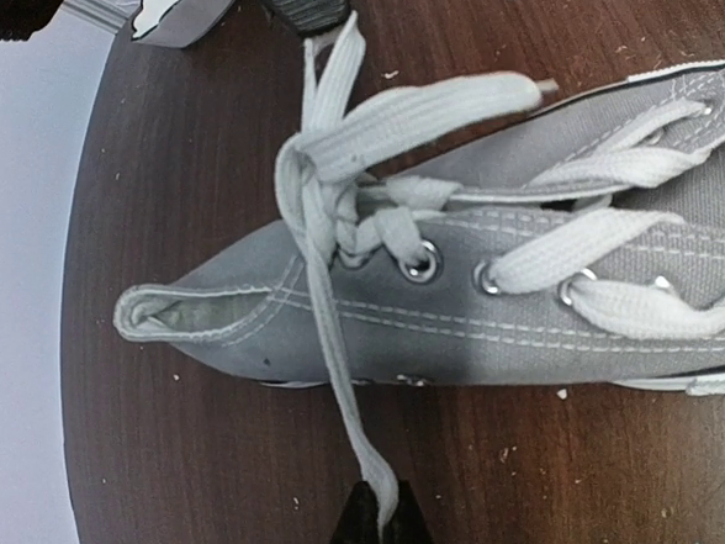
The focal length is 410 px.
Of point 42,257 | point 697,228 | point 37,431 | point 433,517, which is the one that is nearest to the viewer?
point 697,228

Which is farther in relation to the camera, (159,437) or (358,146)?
(159,437)

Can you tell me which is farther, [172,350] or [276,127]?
[172,350]

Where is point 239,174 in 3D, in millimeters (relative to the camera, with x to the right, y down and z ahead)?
(-70, -55, 225)

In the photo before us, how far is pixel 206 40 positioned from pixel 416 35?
211mm

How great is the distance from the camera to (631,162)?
7.1 centimetres

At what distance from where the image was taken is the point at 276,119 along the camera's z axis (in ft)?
0.703

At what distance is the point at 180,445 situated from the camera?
0.735 ft

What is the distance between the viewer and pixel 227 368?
0.120 m

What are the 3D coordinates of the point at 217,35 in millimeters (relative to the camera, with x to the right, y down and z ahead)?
(-116, -188, 281)

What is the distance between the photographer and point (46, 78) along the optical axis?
1.440 ft

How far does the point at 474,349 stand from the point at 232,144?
0.203 m

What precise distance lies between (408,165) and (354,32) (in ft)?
0.230

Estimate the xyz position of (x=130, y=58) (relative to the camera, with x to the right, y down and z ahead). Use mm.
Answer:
(-289, -265, 415)

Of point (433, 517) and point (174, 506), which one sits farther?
point (174, 506)

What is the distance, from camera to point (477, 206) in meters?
0.082

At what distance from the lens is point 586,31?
0.411ft

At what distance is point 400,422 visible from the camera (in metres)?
0.146

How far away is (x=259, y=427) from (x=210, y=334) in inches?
3.61

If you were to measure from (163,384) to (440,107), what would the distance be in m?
0.245

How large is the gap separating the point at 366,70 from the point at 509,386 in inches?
6.00

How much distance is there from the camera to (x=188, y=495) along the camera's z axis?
0.216m

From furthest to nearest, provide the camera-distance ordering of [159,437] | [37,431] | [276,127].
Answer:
[37,431] > [159,437] > [276,127]
